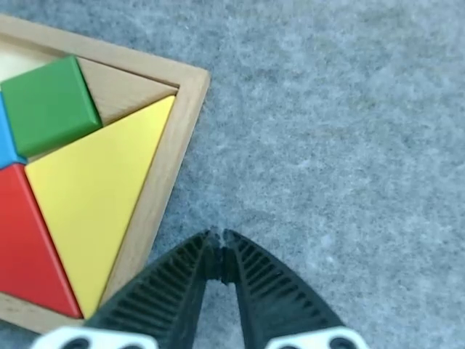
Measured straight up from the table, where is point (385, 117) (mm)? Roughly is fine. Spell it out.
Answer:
Zero millimetres
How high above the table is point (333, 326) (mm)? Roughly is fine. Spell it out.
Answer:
Fifty-four millimetres
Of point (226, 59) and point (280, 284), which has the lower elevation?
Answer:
Point (226, 59)
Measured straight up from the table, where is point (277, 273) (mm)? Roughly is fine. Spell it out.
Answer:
Thirty-five millimetres
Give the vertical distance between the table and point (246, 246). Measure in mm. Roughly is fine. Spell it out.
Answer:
Twenty-two millimetres
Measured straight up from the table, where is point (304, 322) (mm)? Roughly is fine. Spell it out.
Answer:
Fifty-three millimetres
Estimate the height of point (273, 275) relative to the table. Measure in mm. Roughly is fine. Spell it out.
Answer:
Thirty-six millimetres
